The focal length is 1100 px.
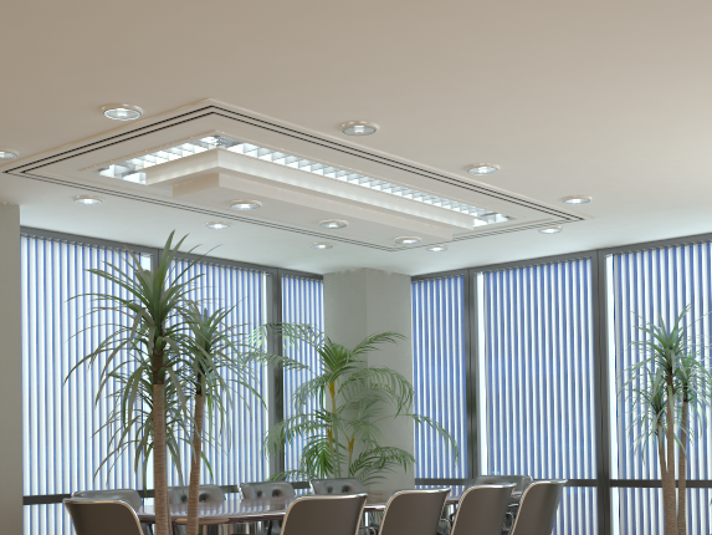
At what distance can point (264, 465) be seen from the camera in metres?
11.2

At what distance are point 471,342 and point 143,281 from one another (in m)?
7.70

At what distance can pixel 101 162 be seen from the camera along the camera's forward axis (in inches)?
289

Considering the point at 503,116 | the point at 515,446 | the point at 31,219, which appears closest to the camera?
the point at 503,116

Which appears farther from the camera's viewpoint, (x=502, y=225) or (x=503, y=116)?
(x=502, y=225)

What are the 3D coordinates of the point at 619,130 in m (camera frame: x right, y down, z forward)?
(1.61, -0.82, 6.91)

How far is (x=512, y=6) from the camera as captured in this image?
4999 mm

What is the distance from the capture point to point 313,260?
1126 cm

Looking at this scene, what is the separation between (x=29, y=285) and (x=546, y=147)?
4.66 m

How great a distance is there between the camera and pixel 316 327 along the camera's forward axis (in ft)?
40.1

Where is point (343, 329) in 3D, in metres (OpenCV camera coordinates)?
(-0.13, 0.66, 11.84)

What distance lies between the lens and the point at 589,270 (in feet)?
36.4

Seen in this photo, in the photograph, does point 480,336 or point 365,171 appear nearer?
point 365,171

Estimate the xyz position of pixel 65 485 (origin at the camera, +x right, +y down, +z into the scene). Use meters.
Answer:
(-2.53, 1.89, 9.33)

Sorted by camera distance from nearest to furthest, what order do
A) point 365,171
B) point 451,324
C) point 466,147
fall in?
point 466,147
point 365,171
point 451,324

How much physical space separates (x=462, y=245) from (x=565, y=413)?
2086 millimetres

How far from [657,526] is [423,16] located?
6.88 m

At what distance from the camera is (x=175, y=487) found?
332 inches

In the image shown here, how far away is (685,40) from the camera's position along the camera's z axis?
545 cm

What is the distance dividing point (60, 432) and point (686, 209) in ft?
18.5

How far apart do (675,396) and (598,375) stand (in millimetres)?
1385

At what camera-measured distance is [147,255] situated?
10393 mm

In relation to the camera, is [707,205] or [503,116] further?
[707,205]
